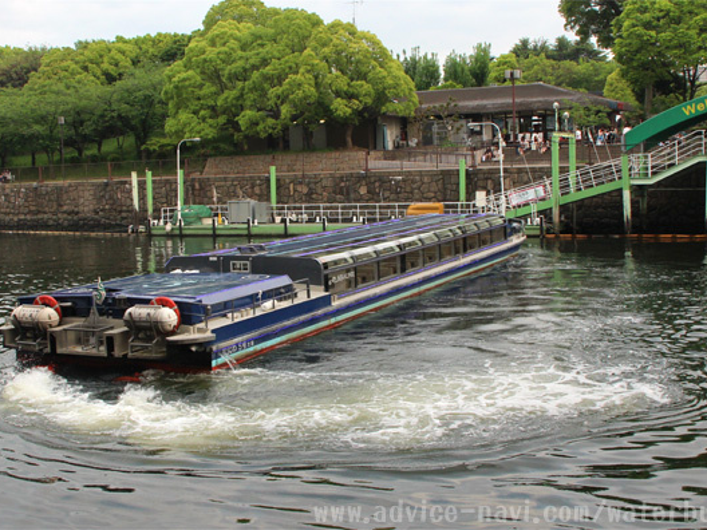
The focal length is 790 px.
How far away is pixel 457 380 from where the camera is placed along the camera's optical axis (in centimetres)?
1440

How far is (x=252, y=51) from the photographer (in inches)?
2362

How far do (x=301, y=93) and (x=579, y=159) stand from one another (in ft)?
64.6

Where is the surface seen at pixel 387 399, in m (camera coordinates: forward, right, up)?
(13.28, 0.57, -2.24)

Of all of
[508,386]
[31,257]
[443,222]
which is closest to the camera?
[508,386]

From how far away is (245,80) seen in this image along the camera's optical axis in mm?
60091

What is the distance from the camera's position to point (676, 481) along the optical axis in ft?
33.5

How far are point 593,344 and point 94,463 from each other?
1088cm

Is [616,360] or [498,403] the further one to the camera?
[616,360]

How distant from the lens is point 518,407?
12.9 metres

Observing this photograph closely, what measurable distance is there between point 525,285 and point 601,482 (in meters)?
16.1

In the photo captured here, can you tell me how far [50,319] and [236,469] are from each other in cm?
628

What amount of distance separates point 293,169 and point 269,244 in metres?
34.8

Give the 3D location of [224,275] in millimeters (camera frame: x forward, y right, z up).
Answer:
(18483, -3023, -235)

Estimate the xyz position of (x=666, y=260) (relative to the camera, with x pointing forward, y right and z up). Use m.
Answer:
(31.18, 12.09, 0.18)

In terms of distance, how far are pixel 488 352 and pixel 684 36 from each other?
44157 mm

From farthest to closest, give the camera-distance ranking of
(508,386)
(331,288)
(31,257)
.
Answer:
(31,257) > (331,288) > (508,386)

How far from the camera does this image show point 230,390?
1391 cm

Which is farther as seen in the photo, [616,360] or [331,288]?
[331,288]

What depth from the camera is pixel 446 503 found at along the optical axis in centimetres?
954

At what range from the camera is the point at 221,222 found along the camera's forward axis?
1972 inches

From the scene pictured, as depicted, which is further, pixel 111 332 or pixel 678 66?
pixel 678 66

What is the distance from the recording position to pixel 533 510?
939 cm
